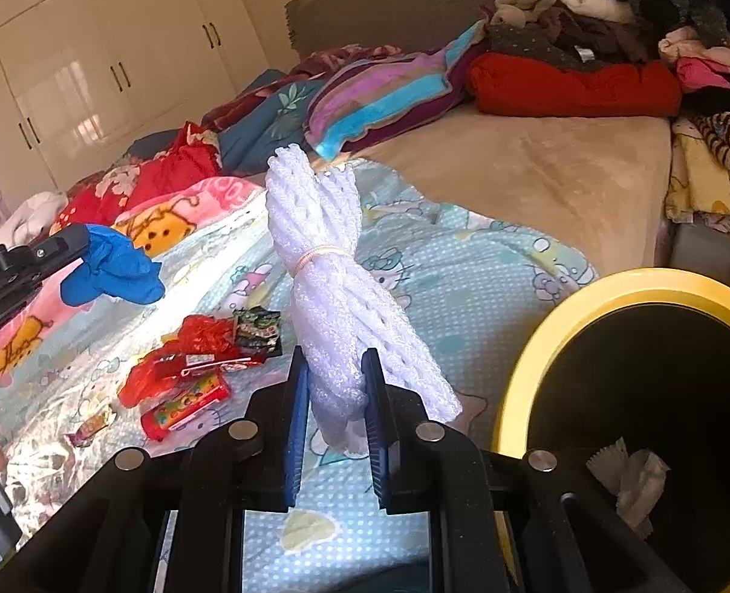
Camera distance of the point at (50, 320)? It's 54.8 centimetres away.
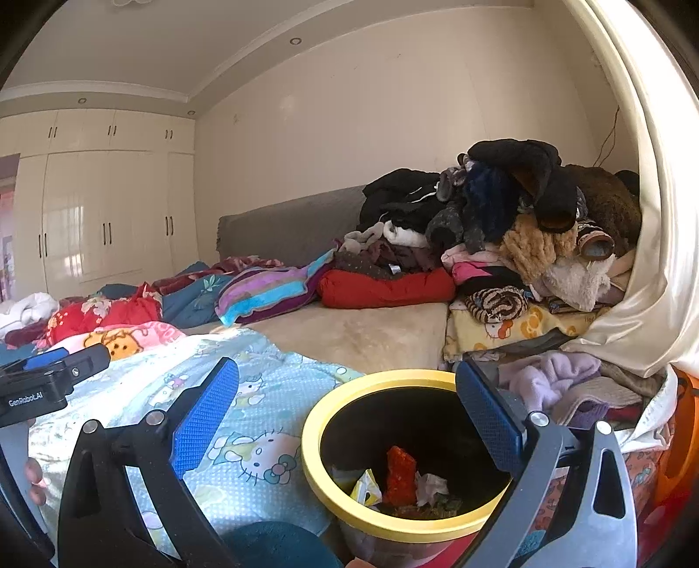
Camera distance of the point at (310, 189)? It's 207.0 centimetres away.
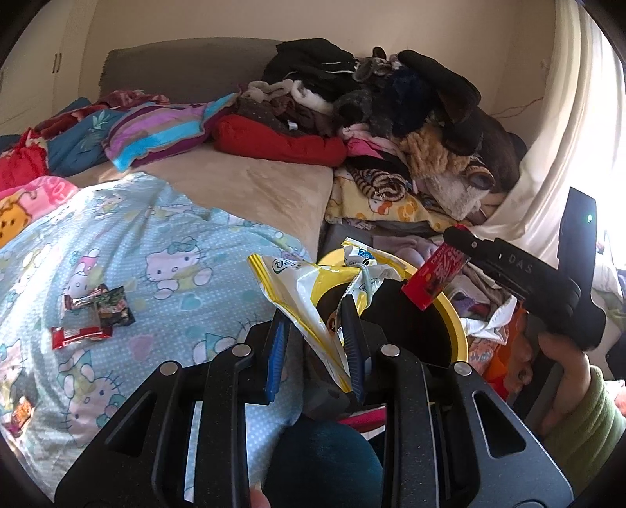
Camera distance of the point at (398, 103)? It's 75.5 centimetres away.
